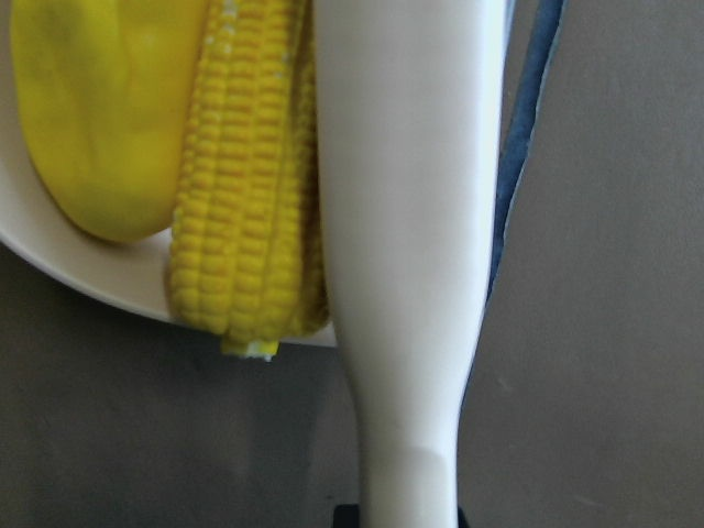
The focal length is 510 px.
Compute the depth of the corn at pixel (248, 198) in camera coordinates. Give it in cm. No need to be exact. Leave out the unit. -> 13
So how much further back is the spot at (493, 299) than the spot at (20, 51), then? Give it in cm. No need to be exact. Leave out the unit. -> 7
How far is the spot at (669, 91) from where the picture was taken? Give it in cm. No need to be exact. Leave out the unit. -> 18
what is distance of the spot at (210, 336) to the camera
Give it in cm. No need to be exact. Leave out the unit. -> 21
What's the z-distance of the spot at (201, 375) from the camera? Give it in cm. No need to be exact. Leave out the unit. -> 22
